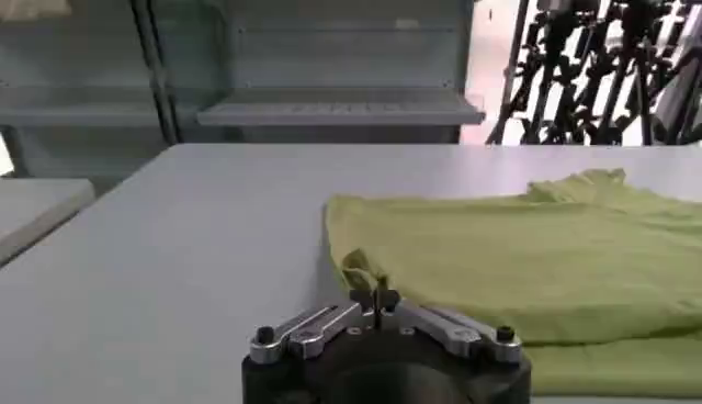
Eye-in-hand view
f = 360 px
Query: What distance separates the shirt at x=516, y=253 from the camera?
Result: 358 millimeters
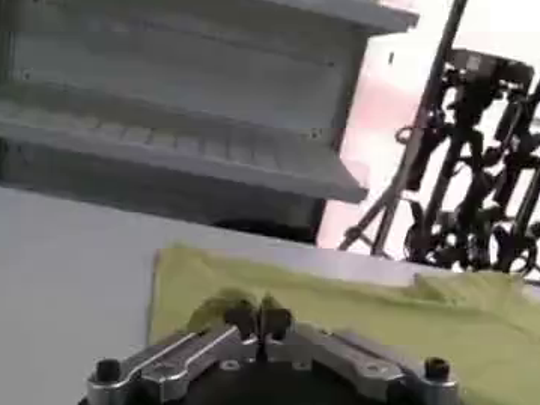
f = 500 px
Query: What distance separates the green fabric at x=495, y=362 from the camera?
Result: 456 millimeters
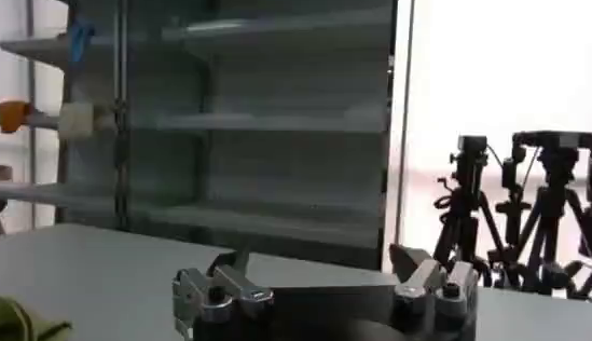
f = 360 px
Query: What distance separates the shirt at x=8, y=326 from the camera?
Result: 395 millimeters
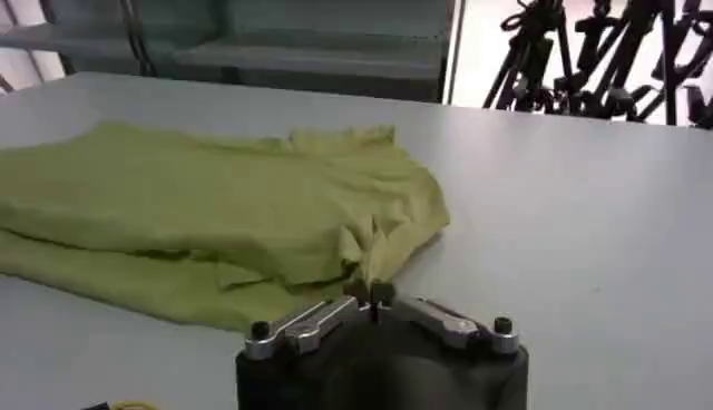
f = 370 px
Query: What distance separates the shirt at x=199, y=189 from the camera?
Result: 394 millimeters
